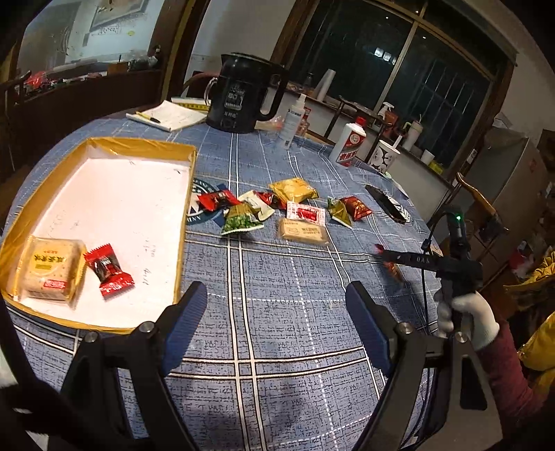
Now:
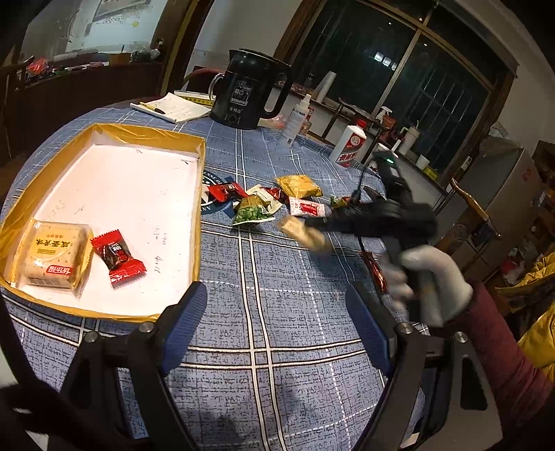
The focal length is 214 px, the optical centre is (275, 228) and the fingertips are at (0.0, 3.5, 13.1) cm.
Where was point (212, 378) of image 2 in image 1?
[196, 387]
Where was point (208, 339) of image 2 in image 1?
[193, 350]
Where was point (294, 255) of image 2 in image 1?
[286, 263]
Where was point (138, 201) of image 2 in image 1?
[130, 214]
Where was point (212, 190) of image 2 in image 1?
[202, 199]
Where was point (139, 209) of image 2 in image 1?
[131, 222]
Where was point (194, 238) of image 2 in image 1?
[181, 249]
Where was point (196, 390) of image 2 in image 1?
[180, 398]
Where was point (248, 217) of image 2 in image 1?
[236, 225]
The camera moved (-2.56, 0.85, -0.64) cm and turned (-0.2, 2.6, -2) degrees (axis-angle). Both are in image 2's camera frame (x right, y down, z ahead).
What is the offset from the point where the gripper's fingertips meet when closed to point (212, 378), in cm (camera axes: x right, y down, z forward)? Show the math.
Match in image 1: (196, 387)
Lens distortion: too large to triangulate
Estimated depth ≈ 13.6 cm
Right of the camera ≈ -5.1 cm
Down from the camera ≈ 12.1 cm
Offset = (right, down, depth) - fingertips = (-5.1, 12.1, 13.6) - (0.0, 3.5, 13.1) = (-5.1, 8.6, 0.5) cm
Between the fingers? no
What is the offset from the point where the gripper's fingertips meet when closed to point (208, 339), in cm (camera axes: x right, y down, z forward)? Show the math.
Match in image 1: (193, 350)
Lens distortion: too large to triangulate
Estimated depth ≈ 16.1 cm
Right of the camera ≈ -5.8 cm
Down from the camera ≈ 9.6 cm
Offset = (right, down, depth) - fingertips = (-5.8, 9.6, 16.1) - (0.0, 3.5, 13.1) = (-5.8, 6.1, 3.0) cm
Between the fingers? no
